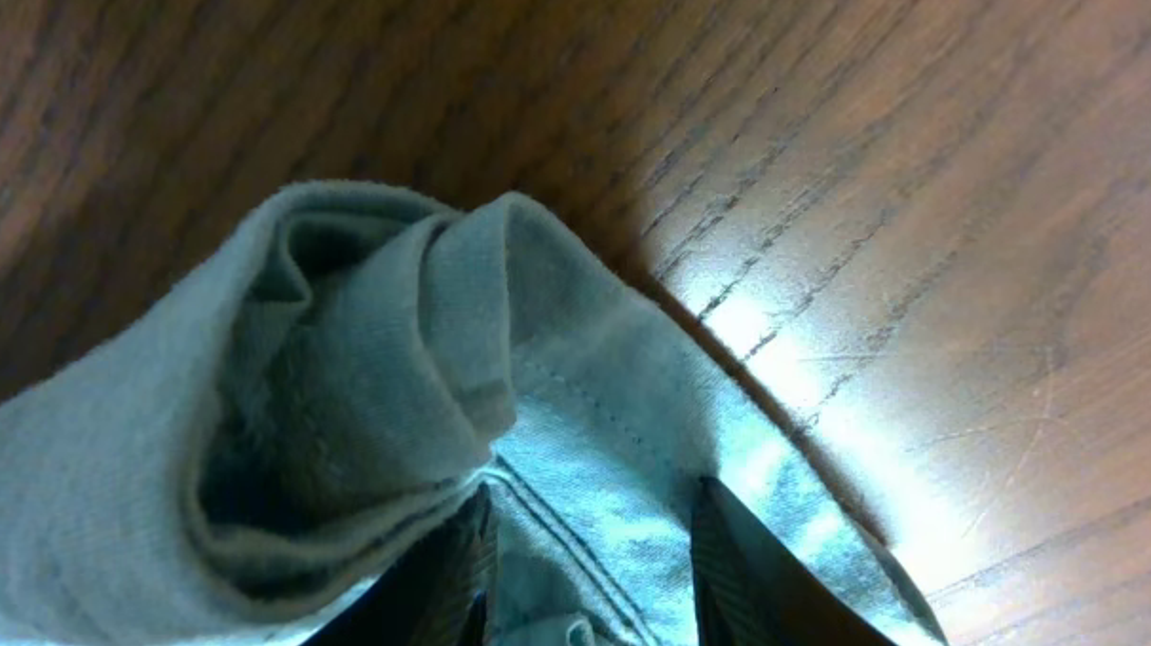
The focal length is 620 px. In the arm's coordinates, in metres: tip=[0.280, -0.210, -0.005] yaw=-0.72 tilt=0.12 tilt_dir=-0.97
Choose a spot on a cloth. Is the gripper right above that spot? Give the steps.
Cloth: at (401, 354)
Spot straight below the gripper: (585, 519)
Error right in the image ≈ -0.022 m
Error up in the image ≈ 0.038 m
Image right, in the arm's axes = (cos(yaw), sin(yaw)) = (cos(-0.72), sin(-0.72)) = (0.752, -0.659)
Image up, in the arm's axes = (-sin(yaw), cos(yaw)) = (0.659, 0.752)
Move = error right × image right + error up × image up = -0.022 × (0.752, -0.659) + 0.038 × (0.659, 0.752) = (0.008, 0.043) m
Goal = tip + move = (0.280, -0.210) + (0.008, 0.043) = (0.288, -0.167) m
Length of the move = √(0.008² + 0.043²) = 0.044 m
Lined up (within 0.02 m)? 0.044 ≥ 0.02, so no
